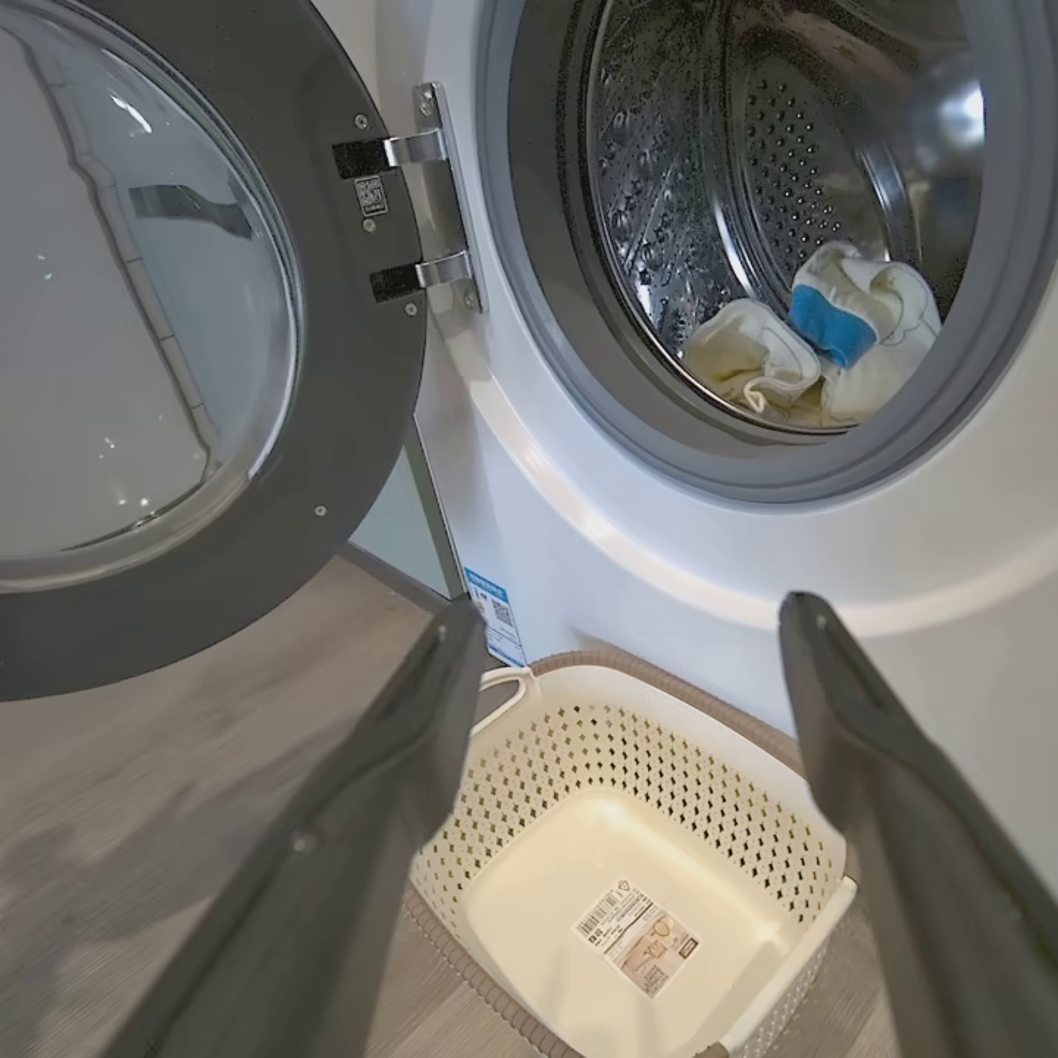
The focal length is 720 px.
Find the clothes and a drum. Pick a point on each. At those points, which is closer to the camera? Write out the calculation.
Clothes: at (829, 344), depth ≈ 51.1 cm
Drum: at (726, 146), depth ≈ 63.1 cm
Depths: 51.1 < 63.1
Closer: clothes
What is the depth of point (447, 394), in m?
0.552
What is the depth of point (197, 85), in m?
0.345
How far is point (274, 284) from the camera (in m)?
0.413
